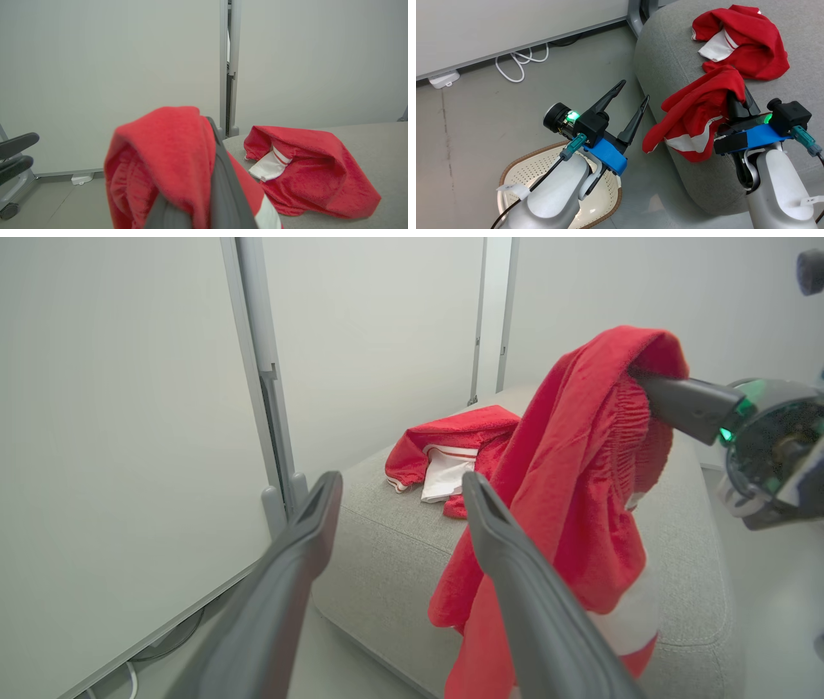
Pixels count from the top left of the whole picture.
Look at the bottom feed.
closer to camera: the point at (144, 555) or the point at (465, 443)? point at (465, 443)
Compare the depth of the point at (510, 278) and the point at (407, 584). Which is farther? point at (510, 278)
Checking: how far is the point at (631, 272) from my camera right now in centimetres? 97.5
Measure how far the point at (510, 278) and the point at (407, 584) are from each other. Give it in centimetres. 129.0
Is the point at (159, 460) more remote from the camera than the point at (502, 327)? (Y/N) N.
